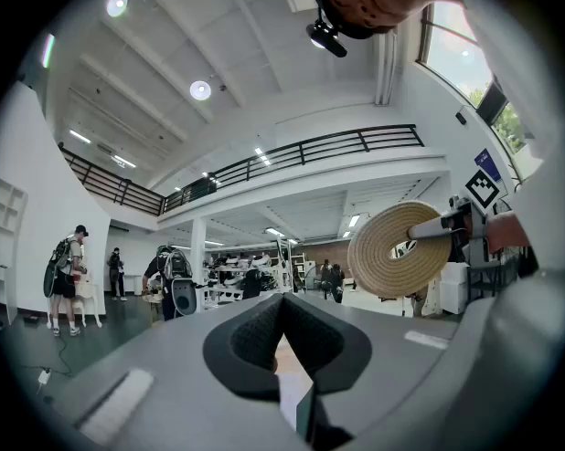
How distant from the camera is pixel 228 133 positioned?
3747 millimetres

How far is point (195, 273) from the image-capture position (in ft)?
8.789

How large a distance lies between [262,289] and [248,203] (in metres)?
1.627

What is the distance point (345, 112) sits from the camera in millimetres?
2705

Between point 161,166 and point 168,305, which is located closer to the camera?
point 168,305

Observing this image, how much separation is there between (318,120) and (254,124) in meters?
1.861

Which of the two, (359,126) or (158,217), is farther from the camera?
(158,217)

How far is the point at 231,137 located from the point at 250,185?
245.1cm

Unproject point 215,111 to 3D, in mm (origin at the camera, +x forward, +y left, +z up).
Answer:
(3724, 2352, 3977)

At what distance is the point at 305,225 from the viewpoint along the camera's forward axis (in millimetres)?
5195

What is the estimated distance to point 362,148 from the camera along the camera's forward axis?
226.7cm

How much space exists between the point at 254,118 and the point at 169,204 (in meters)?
4.069

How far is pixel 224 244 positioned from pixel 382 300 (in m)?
6.675

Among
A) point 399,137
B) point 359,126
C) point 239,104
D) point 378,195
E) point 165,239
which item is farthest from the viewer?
point 165,239

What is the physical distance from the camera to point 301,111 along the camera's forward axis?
309.8 centimetres

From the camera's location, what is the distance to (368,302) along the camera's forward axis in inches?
141.23

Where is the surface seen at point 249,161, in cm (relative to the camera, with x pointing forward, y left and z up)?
(306.7, 79.6, 153.8)

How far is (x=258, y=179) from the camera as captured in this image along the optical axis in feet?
8.195

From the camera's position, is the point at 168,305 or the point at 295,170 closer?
the point at 168,305

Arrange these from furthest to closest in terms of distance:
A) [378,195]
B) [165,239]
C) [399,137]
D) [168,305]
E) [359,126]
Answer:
[165,239], [378,195], [359,126], [399,137], [168,305]

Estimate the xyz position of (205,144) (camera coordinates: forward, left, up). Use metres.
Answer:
(3.962, 2.638, 2.764)

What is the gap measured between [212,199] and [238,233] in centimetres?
256.0

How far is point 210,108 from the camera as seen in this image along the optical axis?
3.549m
